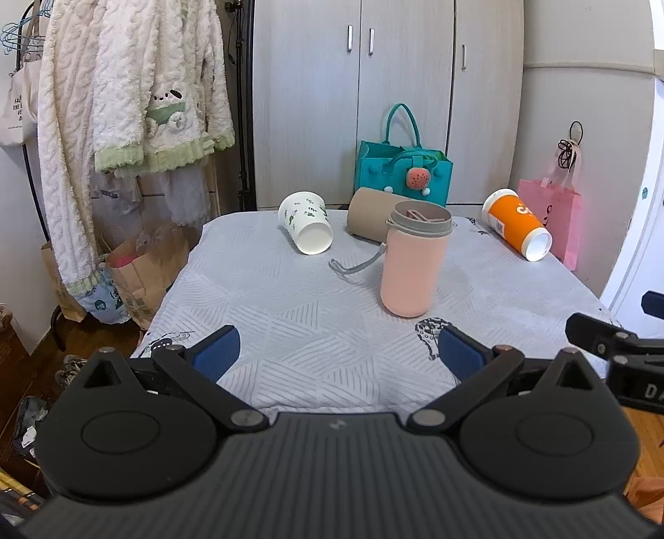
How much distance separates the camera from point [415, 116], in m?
Approx. 1.01 m

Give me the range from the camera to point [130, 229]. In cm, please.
Approx. 116 cm

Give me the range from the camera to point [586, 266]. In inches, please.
Approx. 30 in

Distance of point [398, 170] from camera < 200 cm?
Yes

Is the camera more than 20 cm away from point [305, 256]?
Yes

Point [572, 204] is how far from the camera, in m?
Approx. 0.75 m

